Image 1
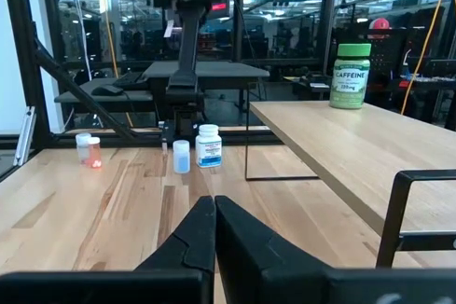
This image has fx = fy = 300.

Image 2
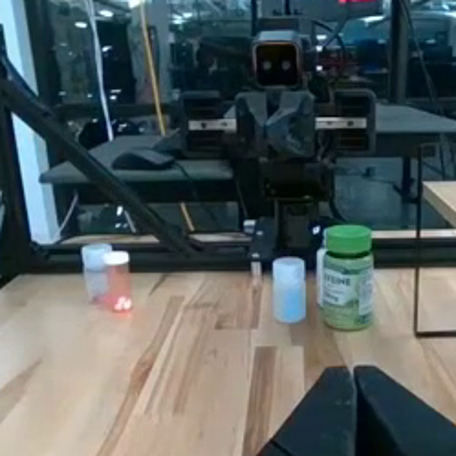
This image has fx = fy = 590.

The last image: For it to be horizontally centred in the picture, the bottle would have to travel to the left.
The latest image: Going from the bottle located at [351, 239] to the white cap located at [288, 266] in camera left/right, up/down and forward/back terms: 5.9 cm to the left, 2.4 cm down and 3.6 cm forward.
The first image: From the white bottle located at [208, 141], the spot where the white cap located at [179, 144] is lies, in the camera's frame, 5.7 cm to the left, 0.8 cm down and 1.7 cm back.
